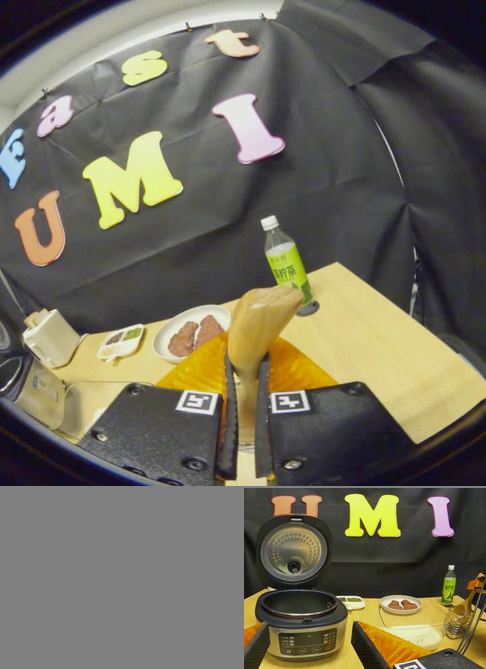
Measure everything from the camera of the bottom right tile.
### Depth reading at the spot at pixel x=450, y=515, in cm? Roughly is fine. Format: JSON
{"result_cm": 96}

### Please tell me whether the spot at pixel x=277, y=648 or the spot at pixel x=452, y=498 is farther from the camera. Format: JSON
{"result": "spot at pixel x=452, y=498"}

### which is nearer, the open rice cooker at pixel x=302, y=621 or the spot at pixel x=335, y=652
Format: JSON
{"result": "open rice cooker at pixel x=302, y=621"}

